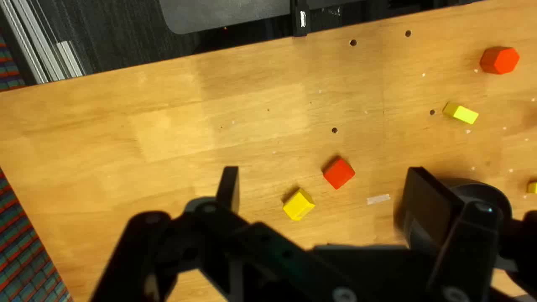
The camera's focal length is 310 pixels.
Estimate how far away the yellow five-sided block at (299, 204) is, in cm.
51.3
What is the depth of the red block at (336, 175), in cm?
48.9
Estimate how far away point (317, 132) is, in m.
0.491
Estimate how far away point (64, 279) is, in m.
0.562
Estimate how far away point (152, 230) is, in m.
0.099
